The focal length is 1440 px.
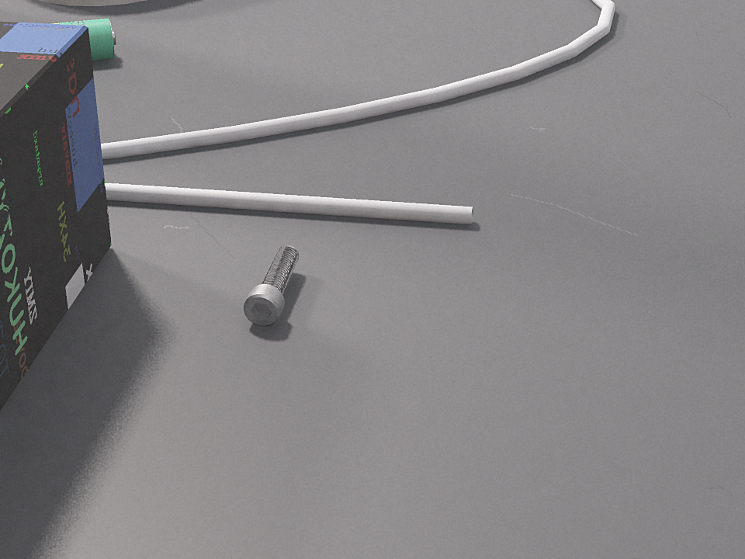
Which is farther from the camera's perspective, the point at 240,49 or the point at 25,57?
the point at 240,49

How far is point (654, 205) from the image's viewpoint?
0.415m

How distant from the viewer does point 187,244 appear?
396mm

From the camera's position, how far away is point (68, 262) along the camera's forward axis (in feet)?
1.186

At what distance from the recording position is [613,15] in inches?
21.84

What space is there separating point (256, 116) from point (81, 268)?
0.396ft

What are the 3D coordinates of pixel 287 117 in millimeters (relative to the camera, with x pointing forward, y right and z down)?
(461, -27, -52)

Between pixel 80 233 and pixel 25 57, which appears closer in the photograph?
pixel 25 57

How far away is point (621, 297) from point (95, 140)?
142mm

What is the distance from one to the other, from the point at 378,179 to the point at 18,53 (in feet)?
0.409

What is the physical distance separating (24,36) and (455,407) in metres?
0.141

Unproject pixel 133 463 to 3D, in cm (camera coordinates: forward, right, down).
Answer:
(30.8, -5.1, 4.0)

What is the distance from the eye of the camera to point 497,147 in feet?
1.482

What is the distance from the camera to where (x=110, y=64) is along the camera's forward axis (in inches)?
20.39

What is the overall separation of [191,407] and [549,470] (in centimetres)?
8.2

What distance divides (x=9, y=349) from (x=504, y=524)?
12.0cm

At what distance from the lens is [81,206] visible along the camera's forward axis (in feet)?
1.208

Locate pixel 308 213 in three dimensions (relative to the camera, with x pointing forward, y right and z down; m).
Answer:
(0.410, -0.018, -0.019)

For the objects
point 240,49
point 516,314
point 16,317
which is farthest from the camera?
point 240,49

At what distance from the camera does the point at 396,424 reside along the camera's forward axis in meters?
0.320

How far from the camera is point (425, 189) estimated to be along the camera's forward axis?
1.396 ft

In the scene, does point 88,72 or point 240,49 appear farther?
point 240,49

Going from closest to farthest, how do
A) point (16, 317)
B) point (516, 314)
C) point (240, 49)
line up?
point (16, 317) → point (516, 314) → point (240, 49)
